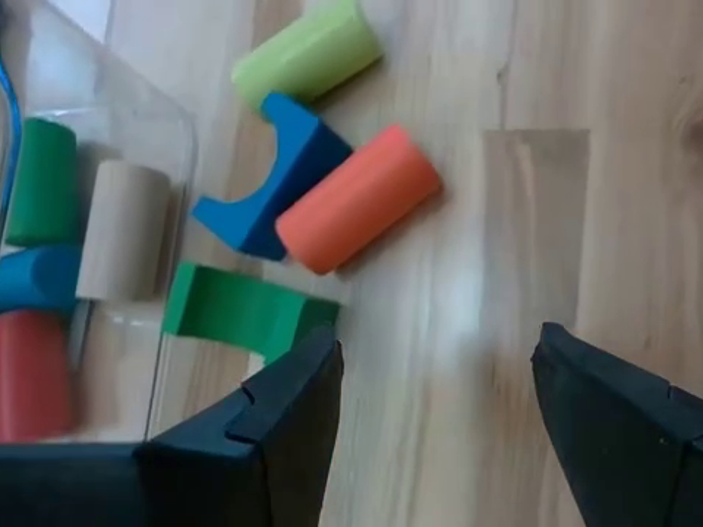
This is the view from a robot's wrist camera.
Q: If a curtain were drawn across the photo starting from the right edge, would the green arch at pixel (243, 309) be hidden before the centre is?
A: no
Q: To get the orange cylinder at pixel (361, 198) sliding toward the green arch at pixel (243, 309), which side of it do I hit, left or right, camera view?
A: right
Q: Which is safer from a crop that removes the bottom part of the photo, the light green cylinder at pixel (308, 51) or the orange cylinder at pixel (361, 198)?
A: the light green cylinder
